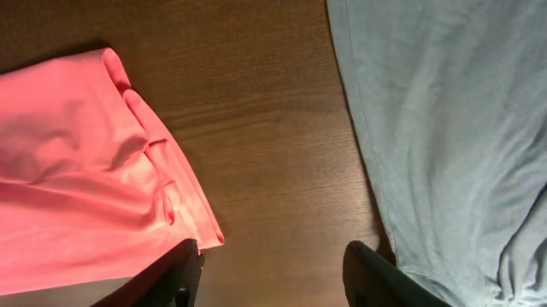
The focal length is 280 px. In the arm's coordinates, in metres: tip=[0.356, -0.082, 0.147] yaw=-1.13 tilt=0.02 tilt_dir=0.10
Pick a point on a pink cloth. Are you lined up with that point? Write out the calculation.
Pink cloth: at (103, 200)
Spot straight below the gripper: (271, 120)
Error right in the picture ~ -0.145 m
Error up in the picture ~ -0.063 m
Picture right, in the arm's axes = (cos(yaw), sin(yaw)) = (cos(-1.13), sin(-1.13)) = (0.427, -0.904)
Picture up, in the arm's axes = (-sin(yaw), cos(yaw)) = (0.904, 0.427)
Move = error right * picture right + error up * picture up = -0.145 * (0.427, -0.904) + (-0.063) * (0.904, 0.427) = (-0.119, 0.104) m
Goal = tip + move = (0.356, -0.082) + (-0.119, 0.104) = (0.237, 0.022) m
Distance to move = sqrt((-0.119)**2 + 0.104**2) = 0.158 m
Lined up (within 0.02 m)? 0.158 >= 0.02, so no
